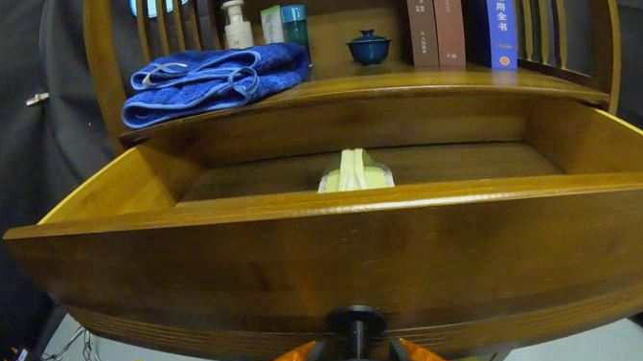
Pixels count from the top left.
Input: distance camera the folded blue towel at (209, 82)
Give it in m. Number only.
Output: 0.271
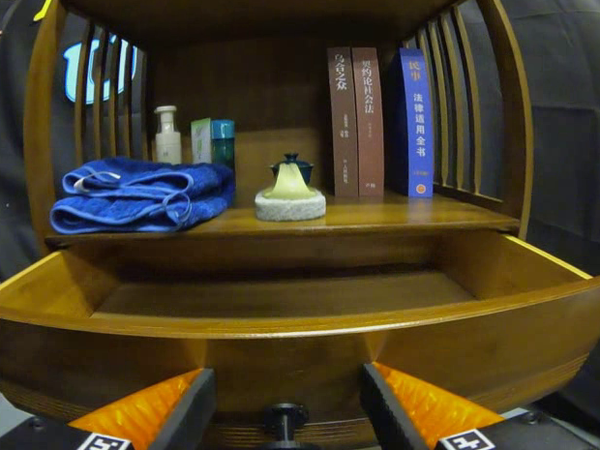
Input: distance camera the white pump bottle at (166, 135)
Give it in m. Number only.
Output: 0.475
